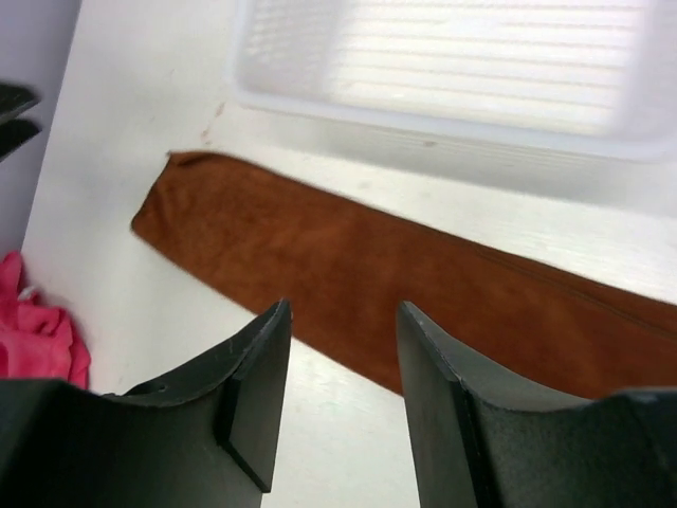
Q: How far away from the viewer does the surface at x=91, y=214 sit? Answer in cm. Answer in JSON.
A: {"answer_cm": 55.5}
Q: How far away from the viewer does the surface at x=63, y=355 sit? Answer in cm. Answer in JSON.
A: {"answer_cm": 51.4}
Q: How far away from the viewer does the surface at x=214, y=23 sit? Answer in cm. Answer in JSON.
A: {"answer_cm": 49.9}
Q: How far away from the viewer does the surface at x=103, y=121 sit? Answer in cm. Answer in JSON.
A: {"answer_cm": 56.2}
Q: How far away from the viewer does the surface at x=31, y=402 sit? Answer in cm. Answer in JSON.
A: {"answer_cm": 3.3}
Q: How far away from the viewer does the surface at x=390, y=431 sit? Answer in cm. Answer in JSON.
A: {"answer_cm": 37.6}
